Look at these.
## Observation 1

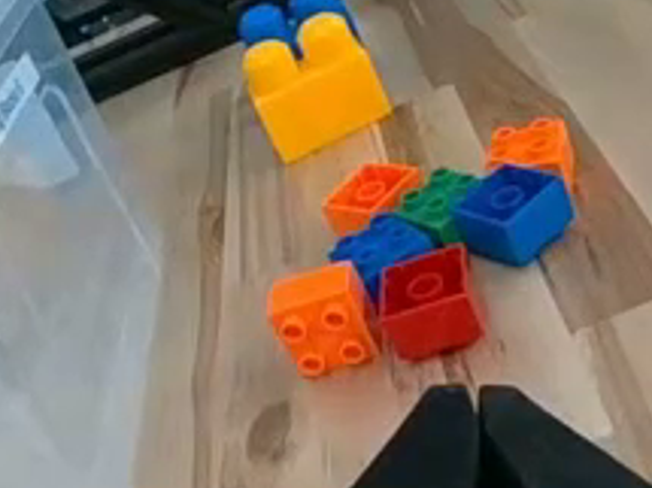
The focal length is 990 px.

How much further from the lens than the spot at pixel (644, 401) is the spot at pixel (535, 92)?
Approximately 18.8 cm
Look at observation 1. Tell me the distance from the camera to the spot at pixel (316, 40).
Approximately 49.9 cm
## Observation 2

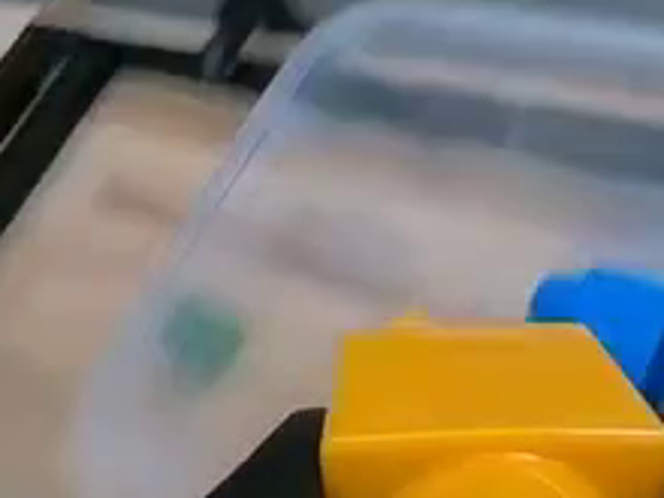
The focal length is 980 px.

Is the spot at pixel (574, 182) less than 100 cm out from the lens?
Yes
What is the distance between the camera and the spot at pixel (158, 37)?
Approximately 62.2 cm
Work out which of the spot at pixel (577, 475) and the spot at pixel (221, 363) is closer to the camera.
The spot at pixel (577, 475)
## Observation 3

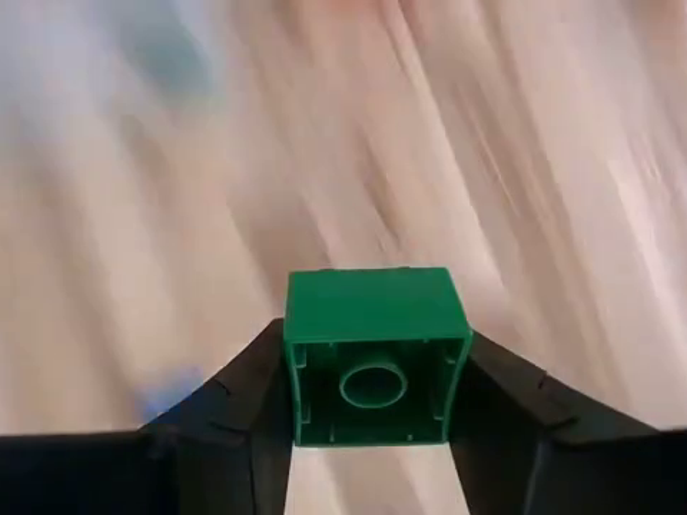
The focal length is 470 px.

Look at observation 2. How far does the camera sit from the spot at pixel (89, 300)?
Approximately 54.6 cm
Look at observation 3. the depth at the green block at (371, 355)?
Approximately 8.4 cm
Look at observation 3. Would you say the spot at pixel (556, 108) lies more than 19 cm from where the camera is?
Yes
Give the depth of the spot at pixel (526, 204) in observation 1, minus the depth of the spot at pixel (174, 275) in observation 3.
8.8 cm
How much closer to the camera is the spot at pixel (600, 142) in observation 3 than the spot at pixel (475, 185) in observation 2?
18.7 cm
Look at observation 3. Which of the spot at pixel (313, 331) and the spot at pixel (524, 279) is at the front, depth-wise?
The spot at pixel (313, 331)
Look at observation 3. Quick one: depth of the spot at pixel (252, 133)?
Approximately 26.9 cm
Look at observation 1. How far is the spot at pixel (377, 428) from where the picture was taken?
Approximately 32.6 cm
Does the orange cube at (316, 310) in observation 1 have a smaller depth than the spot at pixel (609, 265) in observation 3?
No
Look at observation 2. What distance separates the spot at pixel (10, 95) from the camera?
Approximately 65.2 cm
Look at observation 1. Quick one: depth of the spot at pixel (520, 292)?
Approximately 35.3 cm
